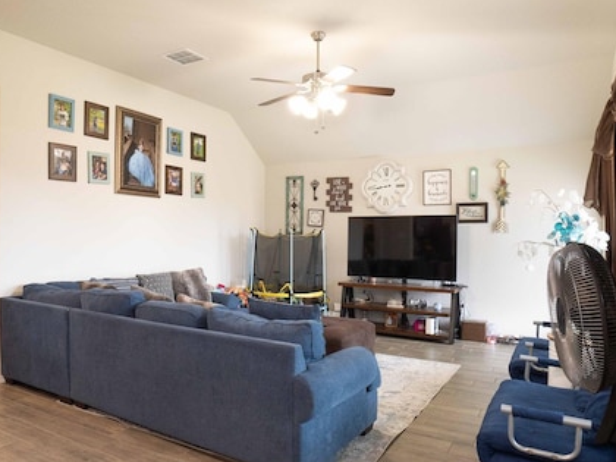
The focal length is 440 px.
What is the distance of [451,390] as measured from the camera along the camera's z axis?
3.71 metres

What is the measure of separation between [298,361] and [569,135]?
15.5ft

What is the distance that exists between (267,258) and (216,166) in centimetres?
158

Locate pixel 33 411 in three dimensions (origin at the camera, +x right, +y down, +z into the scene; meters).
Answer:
(-2.05, 1.36, 3.41)

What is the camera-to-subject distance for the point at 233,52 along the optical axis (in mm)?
4397

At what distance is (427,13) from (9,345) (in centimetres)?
448

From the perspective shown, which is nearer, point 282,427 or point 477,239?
point 282,427

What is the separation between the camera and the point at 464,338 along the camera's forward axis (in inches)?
219

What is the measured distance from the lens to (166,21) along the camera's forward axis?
12.6 feet

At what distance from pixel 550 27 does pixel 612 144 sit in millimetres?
1143

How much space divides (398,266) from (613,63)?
3.32m

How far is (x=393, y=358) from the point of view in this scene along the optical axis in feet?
15.6

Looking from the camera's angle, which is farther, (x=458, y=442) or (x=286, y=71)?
(x=286, y=71)

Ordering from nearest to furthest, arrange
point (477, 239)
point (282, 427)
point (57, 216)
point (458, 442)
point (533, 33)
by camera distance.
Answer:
1. point (282, 427)
2. point (458, 442)
3. point (533, 33)
4. point (57, 216)
5. point (477, 239)

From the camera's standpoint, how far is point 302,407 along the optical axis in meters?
2.20

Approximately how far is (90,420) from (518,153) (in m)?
5.43

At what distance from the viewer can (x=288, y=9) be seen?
3.50m

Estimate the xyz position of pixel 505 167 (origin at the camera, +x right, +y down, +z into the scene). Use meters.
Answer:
(2.58, -0.82, 5.55)

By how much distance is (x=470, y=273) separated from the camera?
5791mm

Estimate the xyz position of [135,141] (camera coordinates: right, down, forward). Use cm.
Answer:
(-199, -103, 532)

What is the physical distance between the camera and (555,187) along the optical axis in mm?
5294

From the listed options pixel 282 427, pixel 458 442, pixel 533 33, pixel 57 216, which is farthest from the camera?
pixel 57 216
